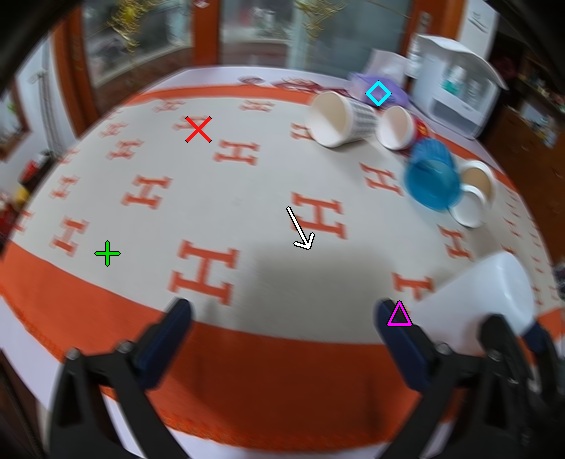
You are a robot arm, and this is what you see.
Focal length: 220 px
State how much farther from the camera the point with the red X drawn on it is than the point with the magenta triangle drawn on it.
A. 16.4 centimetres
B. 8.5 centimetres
A
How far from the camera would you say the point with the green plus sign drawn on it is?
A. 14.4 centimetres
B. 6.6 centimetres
A
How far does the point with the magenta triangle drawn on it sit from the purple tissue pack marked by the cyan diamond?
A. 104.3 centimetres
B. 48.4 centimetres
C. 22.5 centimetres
B
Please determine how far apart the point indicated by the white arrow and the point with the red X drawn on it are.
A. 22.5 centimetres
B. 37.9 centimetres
A
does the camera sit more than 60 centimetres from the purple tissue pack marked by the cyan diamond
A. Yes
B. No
B
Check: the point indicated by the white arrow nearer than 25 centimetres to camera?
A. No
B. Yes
B
